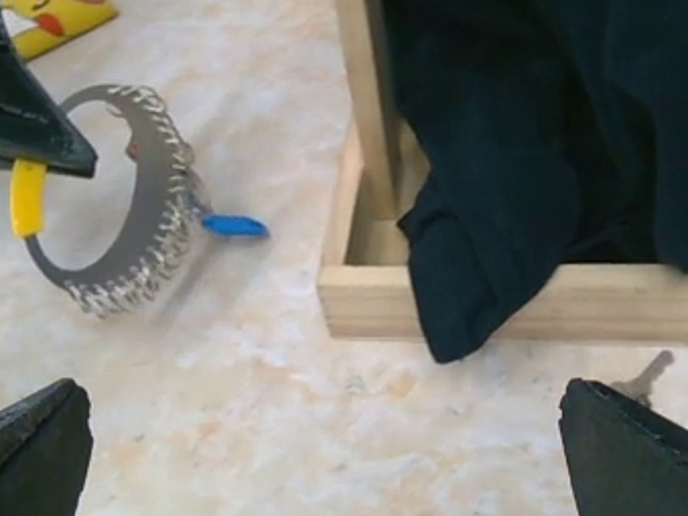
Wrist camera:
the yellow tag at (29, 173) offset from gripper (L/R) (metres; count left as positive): 0.178
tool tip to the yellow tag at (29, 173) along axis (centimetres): 25.9
